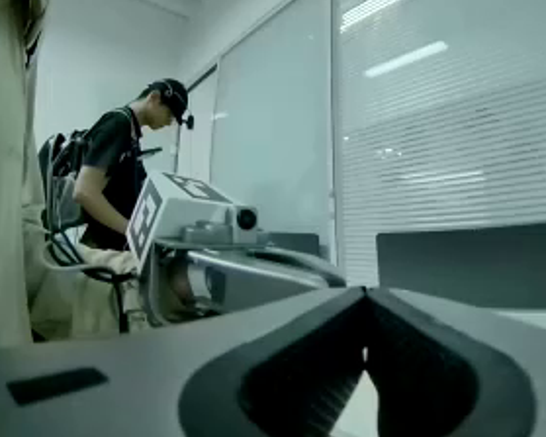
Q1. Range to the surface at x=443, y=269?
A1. Looks like 32.3 in.

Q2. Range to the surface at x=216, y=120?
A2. Looks like 86.5 in.

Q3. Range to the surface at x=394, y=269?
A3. Looks like 38.1 in.

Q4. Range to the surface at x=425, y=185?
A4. Looks like 35.2 in.

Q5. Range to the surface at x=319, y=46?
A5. Looks like 50.9 in.

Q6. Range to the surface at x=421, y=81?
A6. Looks like 34.2 in.

